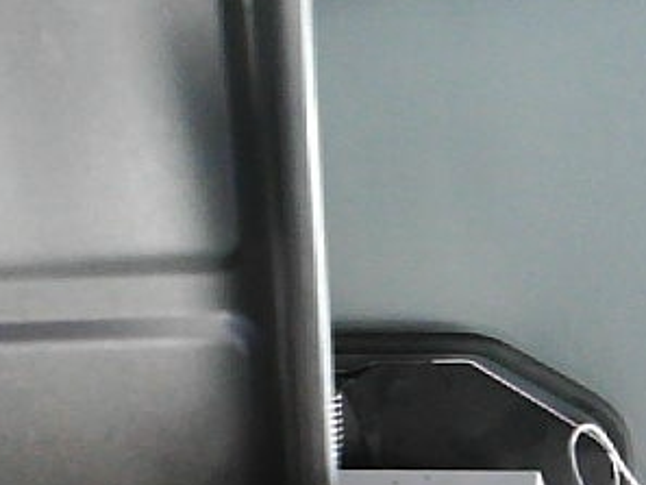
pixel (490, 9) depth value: 97.3 centimeters
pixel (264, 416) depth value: 12.8 centimeters
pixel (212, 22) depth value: 11.7 centimeters
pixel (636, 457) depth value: 105.2 centimeters
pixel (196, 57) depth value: 11.7 centimeters
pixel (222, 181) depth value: 11.9 centimeters
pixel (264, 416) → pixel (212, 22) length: 4.6 centimeters
